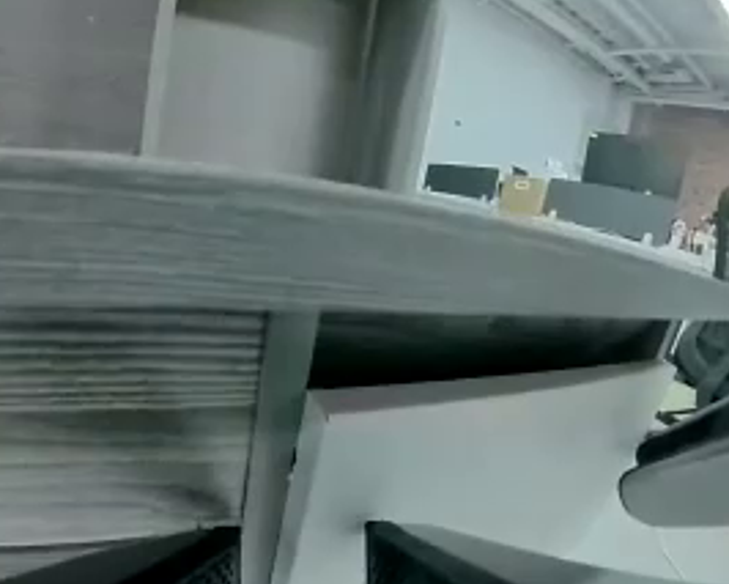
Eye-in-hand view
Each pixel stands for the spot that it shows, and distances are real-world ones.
distance pixel x=664, y=127 to pixel x=587, y=9:
204cm
larger camera distance pixel x=664, y=127 or the white panel located at x=374, y=481:
Pixel x=664, y=127
front-most of pixel x=69, y=376, pixel x=215, y=42:
Pixel x=69, y=376
camera depth of pixel x=587, y=9:
336cm
depth reading for pixel x=631, y=31:
345cm
pixel x=195, y=470 distance to camera:
8cm
dist the white panel located at x=374, y=481 to pixel x=195, y=470:
5cm
measured depth of pixel x=639, y=185:
207cm
